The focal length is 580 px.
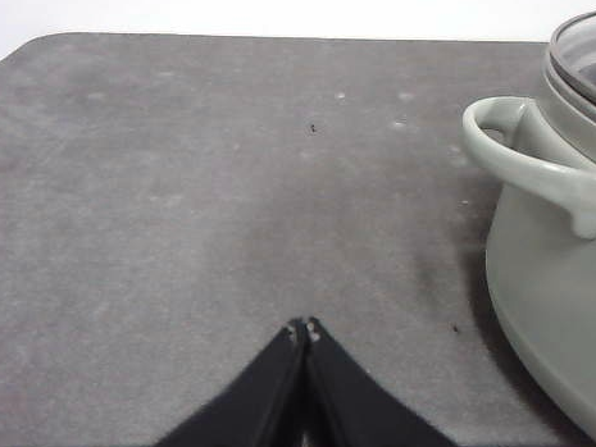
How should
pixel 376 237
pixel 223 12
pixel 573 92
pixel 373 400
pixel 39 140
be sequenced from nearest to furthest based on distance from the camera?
pixel 373 400 < pixel 573 92 < pixel 376 237 < pixel 39 140 < pixel 223 12

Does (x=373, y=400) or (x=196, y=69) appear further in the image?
(x=196, y=69)

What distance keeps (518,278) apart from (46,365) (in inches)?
8.65

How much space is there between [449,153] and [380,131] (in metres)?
0.07

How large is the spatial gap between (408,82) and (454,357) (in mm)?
393

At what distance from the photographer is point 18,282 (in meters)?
0.33

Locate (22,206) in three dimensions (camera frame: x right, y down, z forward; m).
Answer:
(-0.186, -0.011, 0.396)

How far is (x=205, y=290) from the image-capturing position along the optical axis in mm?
326

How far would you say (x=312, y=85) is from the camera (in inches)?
23.69

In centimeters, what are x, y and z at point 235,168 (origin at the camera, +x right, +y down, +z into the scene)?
(-4.8, -4.2, 44.7)

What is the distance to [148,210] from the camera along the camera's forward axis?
0.40m

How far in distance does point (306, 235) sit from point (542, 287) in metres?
0.17

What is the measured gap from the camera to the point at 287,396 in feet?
0.33

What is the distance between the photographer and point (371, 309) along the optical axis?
314 millimetres

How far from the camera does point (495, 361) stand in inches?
11.14

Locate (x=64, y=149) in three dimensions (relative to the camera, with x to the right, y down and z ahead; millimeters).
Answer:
(-187, -60, 471)

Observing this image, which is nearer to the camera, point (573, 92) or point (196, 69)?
point (573, 92)

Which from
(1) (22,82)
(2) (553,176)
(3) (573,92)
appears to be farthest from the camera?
(1) (22,82)

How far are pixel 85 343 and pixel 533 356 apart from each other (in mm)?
208

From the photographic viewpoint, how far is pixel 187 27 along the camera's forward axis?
0.74m

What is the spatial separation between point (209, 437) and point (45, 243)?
1.031 feet

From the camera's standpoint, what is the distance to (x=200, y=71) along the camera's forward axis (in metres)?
0.63

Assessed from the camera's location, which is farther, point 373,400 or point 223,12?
point 223,12
